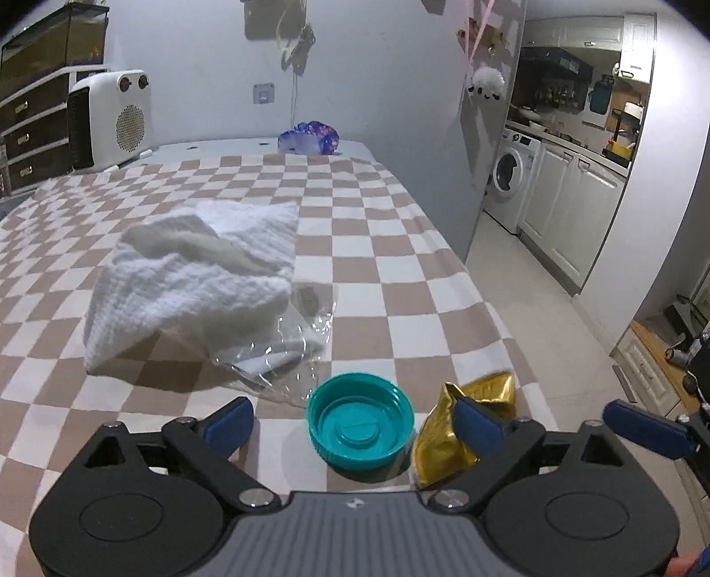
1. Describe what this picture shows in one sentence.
A gripper is held over a table with a checked covering, on which lie a crumpled white cloth, clear plastic, a teal cap and a shiny gold wrapper, with a kitchen area visible beyond.
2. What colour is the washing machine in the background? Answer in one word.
White
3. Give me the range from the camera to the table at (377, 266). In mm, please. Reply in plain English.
283 millimetres from the camera.
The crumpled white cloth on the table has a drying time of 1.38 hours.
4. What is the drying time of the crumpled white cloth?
The drying time of the crumpled white cloth is 1.38 hours.
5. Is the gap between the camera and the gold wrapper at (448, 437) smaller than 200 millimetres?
yep
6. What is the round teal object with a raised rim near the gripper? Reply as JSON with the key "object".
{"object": "bottle cap"}
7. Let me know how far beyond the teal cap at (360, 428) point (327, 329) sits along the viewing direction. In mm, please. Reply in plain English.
By about 72 millimetres.
